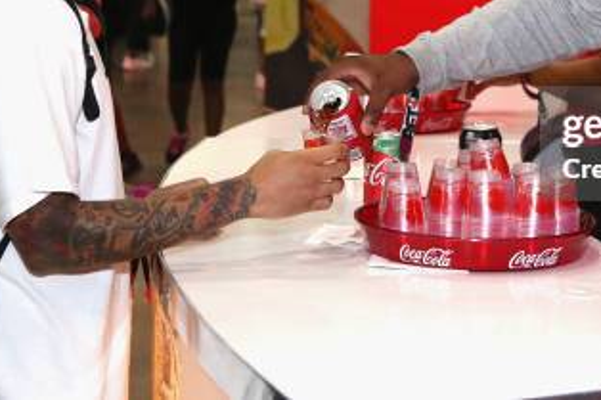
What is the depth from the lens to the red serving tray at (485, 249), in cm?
212.3
